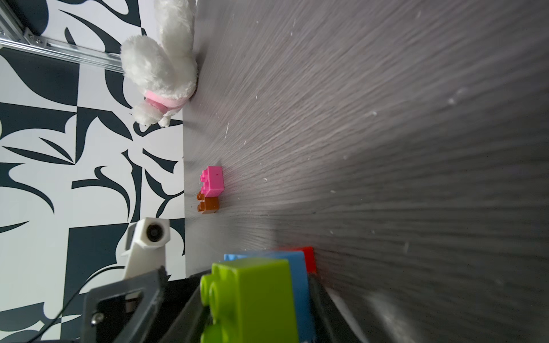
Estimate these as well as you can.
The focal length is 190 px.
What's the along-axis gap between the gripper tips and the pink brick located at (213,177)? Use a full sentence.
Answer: Along the gripper's pointing direction, the pink brick located at (213,177) lies ahead of the fingertips by 15.7cm.
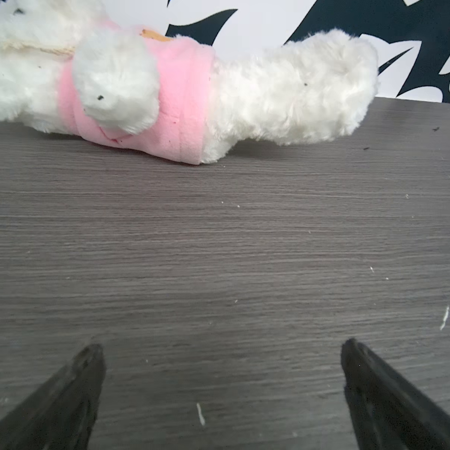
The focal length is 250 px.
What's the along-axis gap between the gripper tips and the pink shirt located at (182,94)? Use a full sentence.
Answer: Along the gripper's pointing direction, the pink shirt located at (182,94) lies ahead of the fingertips by 13.4cm.
